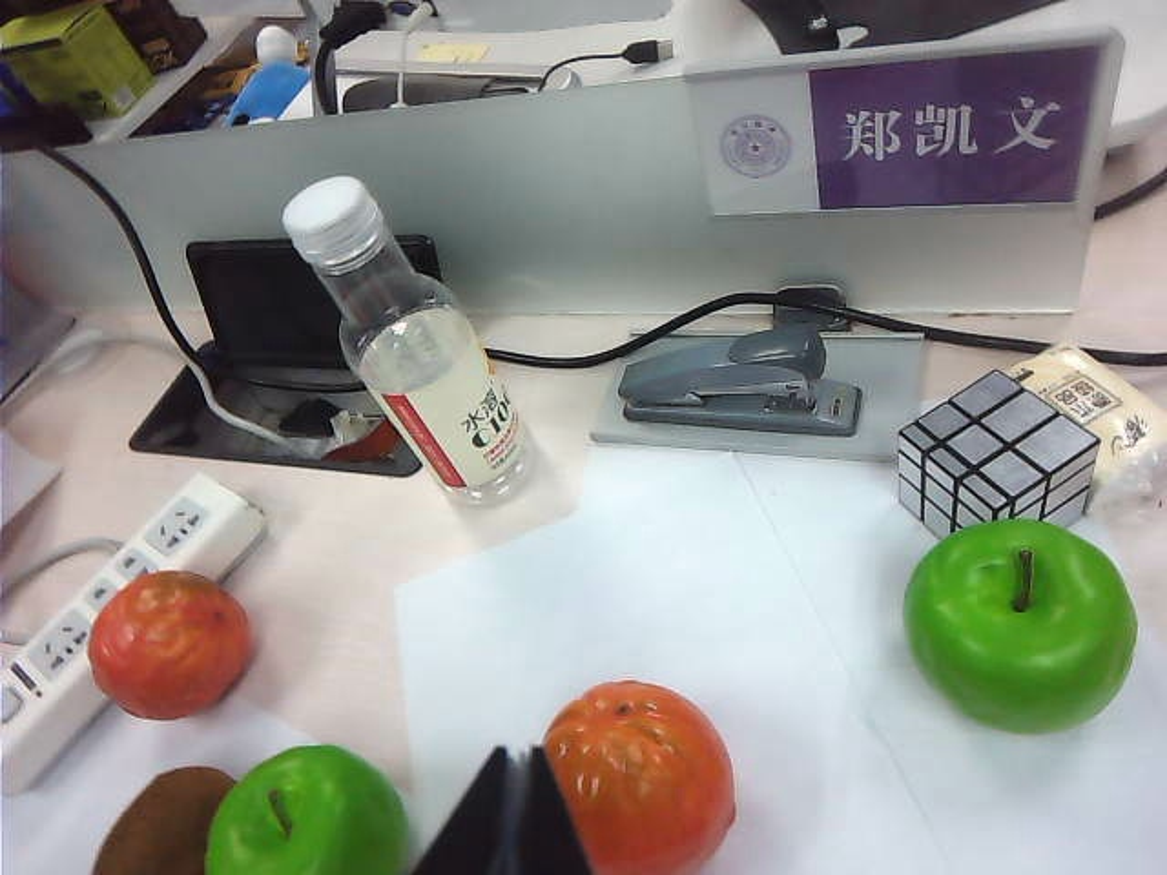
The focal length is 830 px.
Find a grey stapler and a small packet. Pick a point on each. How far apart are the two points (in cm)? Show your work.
Grey stapler: pixel (759, 381), depth: about 44.3 cm
Small packet: pixel (1063, 374), depth: about 40.4 cm
Offset across the image: about 13.9 cm
Depth offset = 44.3 - 40.4 = 3.9 cm
Total distance = sqrt(offset across the image^2 + depth offset^2) = sqrt(13.9^2 + 3.9^2) = 14.4 cm
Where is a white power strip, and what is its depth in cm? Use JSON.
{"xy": [205, 529], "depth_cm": 50.1}
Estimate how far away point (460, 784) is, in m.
0.393
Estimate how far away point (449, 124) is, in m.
0.481
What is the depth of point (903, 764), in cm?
34.3
